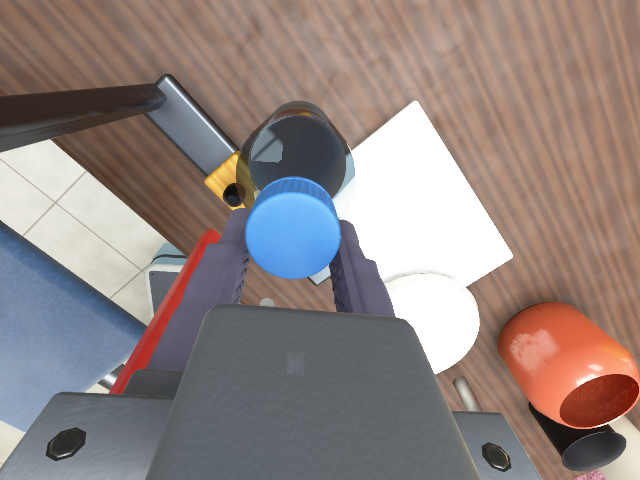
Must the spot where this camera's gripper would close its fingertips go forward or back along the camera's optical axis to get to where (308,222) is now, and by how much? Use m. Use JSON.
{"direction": "back", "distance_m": 0.050}

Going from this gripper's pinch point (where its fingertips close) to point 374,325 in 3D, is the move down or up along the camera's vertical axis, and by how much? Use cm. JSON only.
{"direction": "down", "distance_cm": 1.7}

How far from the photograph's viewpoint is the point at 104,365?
0.690ft

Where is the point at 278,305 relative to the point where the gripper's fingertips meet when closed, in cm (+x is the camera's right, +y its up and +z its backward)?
(-4.6, -10.0, -32.6)

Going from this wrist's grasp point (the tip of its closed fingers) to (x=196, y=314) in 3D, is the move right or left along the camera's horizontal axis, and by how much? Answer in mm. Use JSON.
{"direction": "left", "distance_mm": 19}

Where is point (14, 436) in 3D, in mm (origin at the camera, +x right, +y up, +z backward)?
(-1489, -958, -1668)

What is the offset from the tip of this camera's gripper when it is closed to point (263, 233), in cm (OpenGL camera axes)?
(-0.6, -0.3, 4.9)

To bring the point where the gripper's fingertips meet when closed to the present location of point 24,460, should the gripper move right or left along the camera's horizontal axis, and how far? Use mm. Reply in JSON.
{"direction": "left", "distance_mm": 27}

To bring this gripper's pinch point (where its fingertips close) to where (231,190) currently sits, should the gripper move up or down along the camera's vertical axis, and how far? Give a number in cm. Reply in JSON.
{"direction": "up", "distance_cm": 4.5}

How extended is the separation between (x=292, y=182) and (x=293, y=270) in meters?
0.03

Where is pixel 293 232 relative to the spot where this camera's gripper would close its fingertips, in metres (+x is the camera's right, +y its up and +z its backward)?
(0.004, -0.003, 0.049)

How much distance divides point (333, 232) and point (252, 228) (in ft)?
0.09

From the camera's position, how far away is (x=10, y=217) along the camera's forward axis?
3.881 ft

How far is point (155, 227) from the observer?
1.426 ft

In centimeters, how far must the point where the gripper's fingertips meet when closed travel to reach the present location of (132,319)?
11.7

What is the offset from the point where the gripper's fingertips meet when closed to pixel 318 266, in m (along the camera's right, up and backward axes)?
(0.013, -0.015, 0.043)

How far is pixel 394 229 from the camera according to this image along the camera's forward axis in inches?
17.37

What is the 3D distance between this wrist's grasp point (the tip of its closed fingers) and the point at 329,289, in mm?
328

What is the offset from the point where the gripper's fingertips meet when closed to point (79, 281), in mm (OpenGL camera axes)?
(-120, -28, -23)

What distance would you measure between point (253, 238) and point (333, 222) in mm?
28
